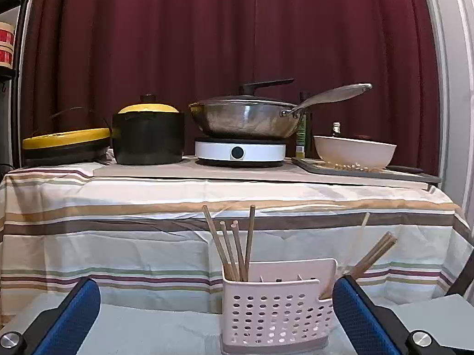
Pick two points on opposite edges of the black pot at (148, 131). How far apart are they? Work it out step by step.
Physical span ≈ 20.5 cm
Edge pixels: (112, 129), (184, 129)
Span in pixels = 184 - 112 = 72 px
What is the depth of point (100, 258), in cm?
62.1
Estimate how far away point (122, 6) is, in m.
0.908
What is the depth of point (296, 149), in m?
1.024
